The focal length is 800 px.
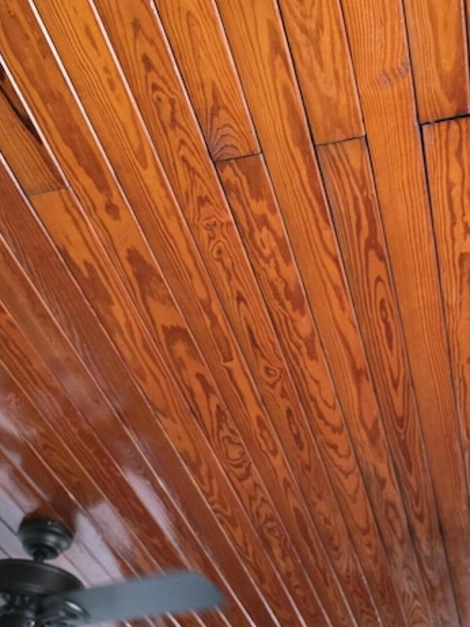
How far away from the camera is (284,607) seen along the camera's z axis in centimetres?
219

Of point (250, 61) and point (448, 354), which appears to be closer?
point (250, 61)

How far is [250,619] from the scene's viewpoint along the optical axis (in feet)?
7.42

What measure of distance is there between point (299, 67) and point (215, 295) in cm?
44

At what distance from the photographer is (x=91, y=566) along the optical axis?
211cm

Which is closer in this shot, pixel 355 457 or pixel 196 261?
pixel 196 261

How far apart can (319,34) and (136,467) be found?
3.47 ft

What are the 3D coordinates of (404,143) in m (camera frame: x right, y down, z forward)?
(0.24, -0.24, 1.14)

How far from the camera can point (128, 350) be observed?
4.92ft

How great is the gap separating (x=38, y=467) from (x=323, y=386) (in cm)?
70

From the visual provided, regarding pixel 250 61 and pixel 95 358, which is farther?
pixel 95 358

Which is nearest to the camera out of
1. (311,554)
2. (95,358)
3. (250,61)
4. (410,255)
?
(250,61)

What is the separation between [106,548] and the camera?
2036 mm

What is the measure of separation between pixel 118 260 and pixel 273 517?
32.2 inches

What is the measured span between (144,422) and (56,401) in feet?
0.59

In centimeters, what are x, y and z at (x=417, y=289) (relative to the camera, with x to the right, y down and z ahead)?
(31, -4, 133)

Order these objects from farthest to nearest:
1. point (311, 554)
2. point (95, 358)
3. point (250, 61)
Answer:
point (311, 554)
point (95, 358)
point (250, 61)

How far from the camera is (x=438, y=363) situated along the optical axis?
145cm

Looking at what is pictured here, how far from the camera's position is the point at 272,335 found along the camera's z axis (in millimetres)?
1438

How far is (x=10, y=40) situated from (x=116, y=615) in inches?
45.9

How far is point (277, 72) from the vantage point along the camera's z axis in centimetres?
108

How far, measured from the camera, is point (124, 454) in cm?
174

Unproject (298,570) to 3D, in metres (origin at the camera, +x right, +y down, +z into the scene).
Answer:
(0.16, 0.67, 2.02)
